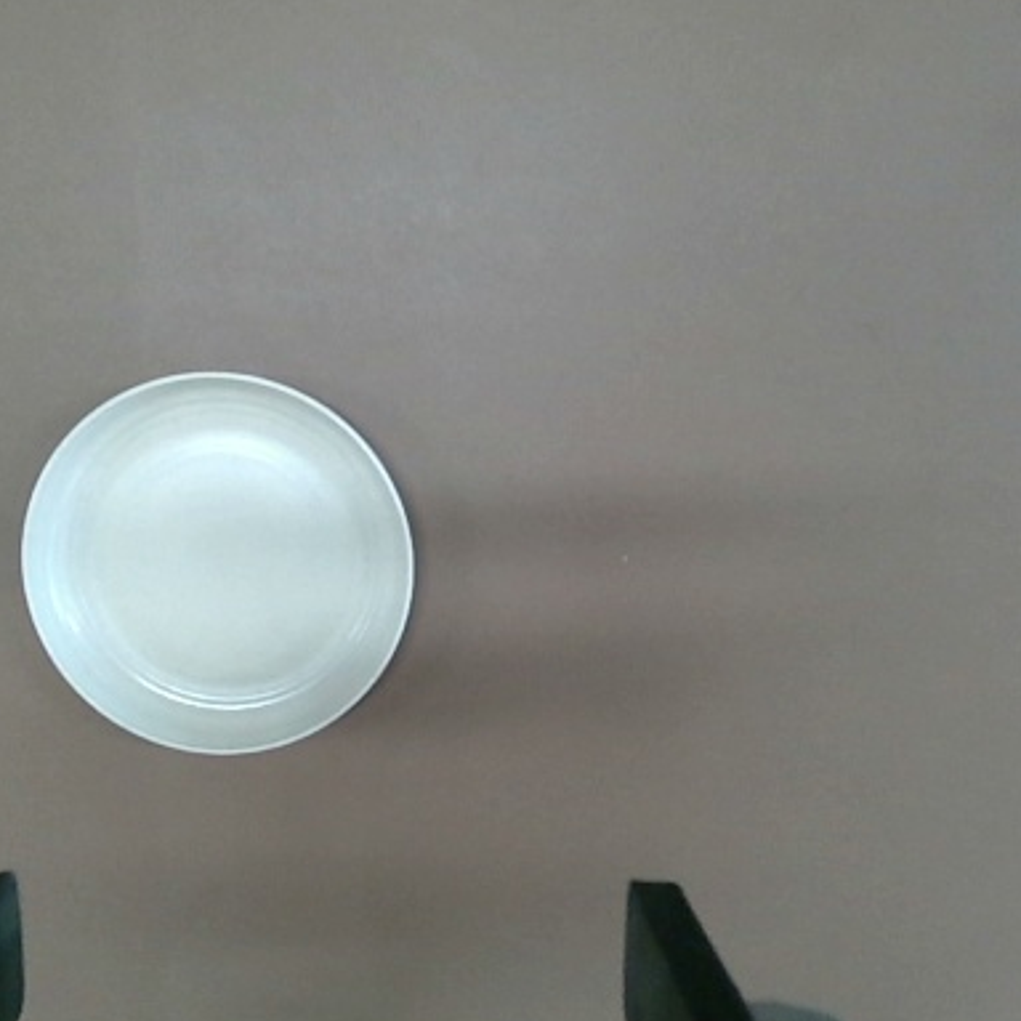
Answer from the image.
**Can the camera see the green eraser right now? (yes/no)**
no

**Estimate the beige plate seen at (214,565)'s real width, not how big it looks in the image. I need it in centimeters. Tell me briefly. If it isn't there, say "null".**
20.0 cm

